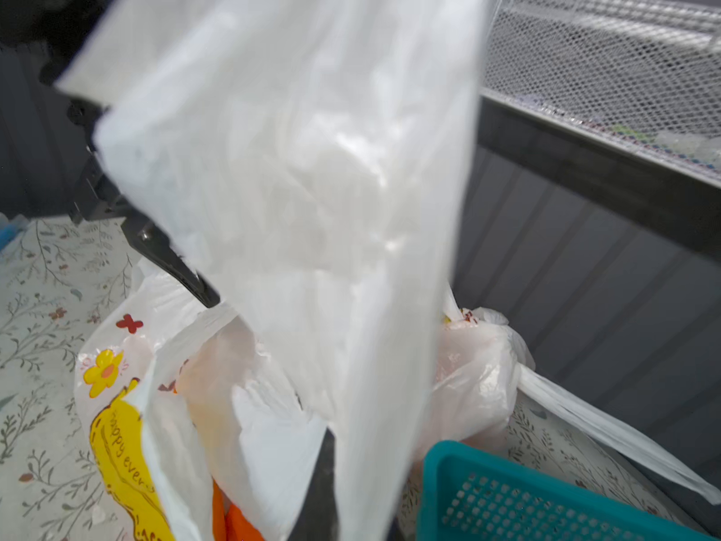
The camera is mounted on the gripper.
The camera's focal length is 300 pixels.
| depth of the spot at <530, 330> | 541 mm |
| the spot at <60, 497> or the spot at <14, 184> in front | The spot at <60, 497> |
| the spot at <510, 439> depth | 436 mm |
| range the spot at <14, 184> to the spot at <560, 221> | 948 mm |
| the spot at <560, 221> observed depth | 468 mm |
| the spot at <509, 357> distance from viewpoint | 308 mm |
